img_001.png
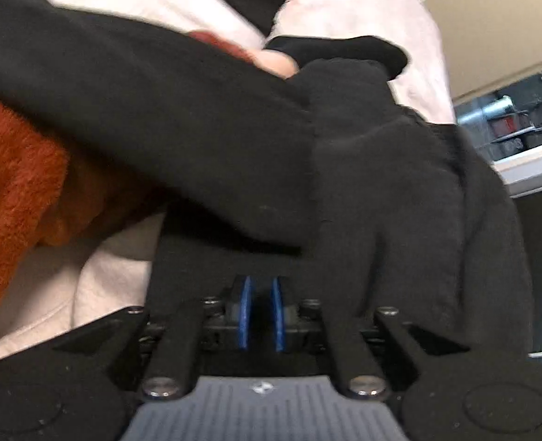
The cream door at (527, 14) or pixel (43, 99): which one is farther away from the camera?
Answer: the cream door at (527, 14)
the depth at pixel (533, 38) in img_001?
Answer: 57.9 inches
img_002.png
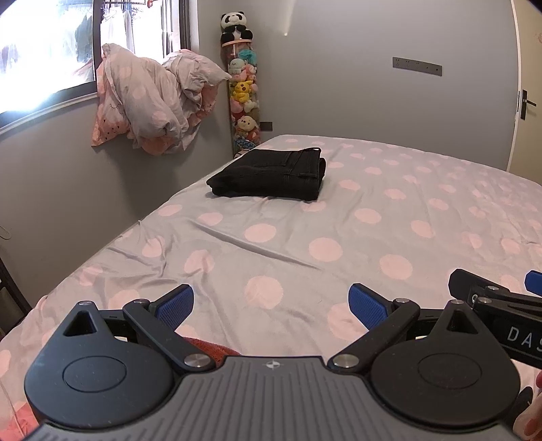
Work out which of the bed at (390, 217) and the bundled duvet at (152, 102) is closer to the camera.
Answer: the bed
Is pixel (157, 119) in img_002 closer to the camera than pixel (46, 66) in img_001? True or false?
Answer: false
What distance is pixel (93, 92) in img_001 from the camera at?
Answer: 6.1 inches
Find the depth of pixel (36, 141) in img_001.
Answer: 5.3 inches
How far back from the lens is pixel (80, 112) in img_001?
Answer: 5.7 inches
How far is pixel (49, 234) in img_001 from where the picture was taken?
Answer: 6.8 inches
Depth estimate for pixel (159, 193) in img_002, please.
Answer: 62.7 inches
